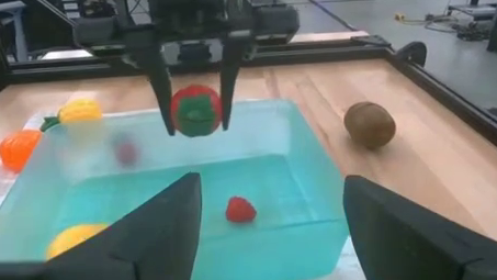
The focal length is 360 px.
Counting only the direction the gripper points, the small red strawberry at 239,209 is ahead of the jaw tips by 0.18 m.
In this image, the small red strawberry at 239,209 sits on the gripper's left.
